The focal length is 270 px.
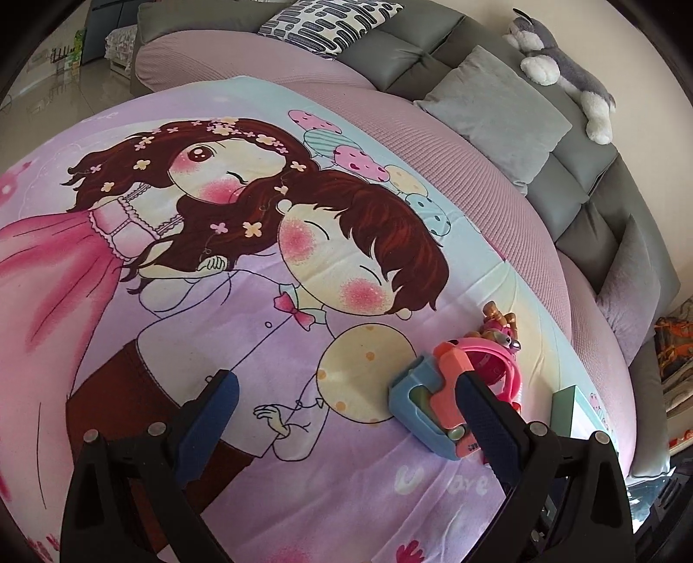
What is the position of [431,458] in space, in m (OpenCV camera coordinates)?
(0.053, 0.098, 0.135)

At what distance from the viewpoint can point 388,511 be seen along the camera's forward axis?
108mm

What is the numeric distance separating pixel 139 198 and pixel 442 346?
0.211 m

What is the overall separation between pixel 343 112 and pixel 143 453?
454mm

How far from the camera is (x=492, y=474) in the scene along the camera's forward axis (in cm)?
14.5

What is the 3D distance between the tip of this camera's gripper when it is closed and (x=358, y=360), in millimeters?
20

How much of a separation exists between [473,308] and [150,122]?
0.340 m

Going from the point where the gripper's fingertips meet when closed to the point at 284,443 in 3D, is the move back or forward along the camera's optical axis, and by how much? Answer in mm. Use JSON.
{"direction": "back", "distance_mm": 21}

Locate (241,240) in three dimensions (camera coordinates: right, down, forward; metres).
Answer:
(-0.063, -0.035, 0.150)

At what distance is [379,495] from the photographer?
0.369ft

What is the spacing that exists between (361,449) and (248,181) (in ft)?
0.606

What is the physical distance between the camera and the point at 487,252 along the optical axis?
280 mm

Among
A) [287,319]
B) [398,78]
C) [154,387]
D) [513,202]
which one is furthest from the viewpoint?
[398,78]

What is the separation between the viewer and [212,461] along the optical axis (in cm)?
9.0

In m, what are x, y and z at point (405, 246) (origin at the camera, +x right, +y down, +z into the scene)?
(0.048, -0.042, 0.207)

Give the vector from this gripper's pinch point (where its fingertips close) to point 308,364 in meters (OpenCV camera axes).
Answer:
(-0.019, 0.000, 0.006)

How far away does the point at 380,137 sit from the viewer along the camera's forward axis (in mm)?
342

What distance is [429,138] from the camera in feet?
1.406

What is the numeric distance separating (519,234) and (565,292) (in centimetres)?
19.6

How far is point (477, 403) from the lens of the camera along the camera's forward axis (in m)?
0.089

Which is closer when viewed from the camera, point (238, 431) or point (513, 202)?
point (238, 431)

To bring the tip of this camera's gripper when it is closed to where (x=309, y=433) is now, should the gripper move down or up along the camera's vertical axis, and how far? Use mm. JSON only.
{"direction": "down", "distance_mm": 31}

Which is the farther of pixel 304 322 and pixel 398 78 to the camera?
pixel 398 78

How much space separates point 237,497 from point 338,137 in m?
0.321

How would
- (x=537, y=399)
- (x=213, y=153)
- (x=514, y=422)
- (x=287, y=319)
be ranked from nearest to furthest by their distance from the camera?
1. (x=514, y=422)
2. (x=287, y=319)
3. (x=213, y=153)
4. (x=537, y=399)

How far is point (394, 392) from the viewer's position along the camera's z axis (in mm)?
134

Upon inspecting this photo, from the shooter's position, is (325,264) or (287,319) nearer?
(287,319)
